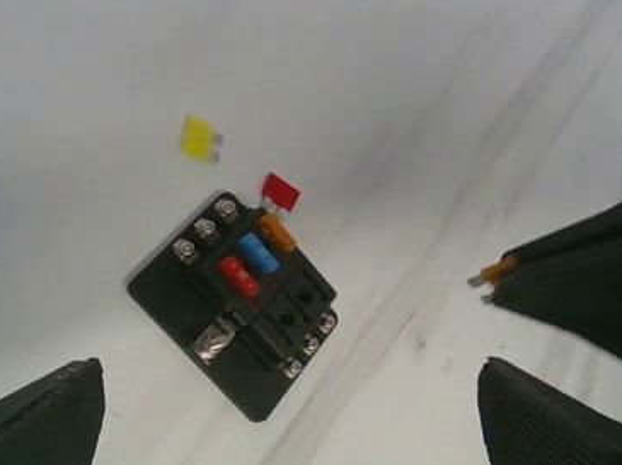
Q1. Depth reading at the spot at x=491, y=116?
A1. Around 454 millimeters.

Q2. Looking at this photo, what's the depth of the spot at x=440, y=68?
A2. Around 436 millimeters.

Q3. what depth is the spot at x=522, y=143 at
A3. Around 467 millimeters.

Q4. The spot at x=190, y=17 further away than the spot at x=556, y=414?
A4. Yes.

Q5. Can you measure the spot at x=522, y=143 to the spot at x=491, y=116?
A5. Around 32 millimeters.

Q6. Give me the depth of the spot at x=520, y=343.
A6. Around 411 millimeters.

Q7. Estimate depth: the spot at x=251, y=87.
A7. Around 344 millimeters.

